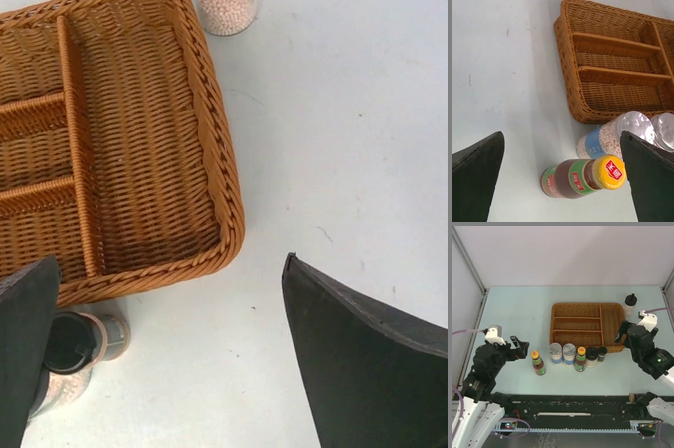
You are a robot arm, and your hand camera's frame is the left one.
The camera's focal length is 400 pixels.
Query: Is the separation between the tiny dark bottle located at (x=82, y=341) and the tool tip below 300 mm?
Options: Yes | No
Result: Yes
